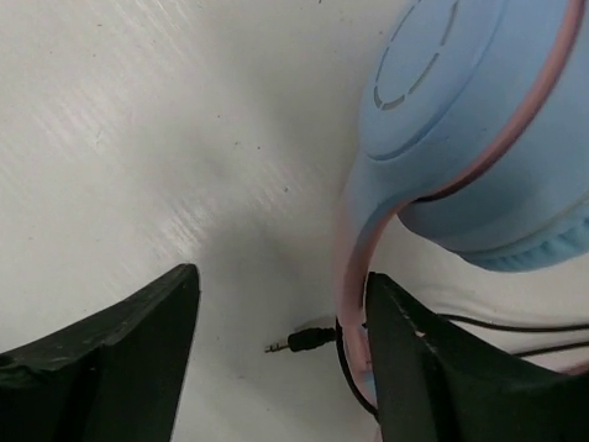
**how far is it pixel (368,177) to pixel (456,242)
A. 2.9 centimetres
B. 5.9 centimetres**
A

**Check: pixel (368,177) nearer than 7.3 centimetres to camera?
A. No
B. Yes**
A

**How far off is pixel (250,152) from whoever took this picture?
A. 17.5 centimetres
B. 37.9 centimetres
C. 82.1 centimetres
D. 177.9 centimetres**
A

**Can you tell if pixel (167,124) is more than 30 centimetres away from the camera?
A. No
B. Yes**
A

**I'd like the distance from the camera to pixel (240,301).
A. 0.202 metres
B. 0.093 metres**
A

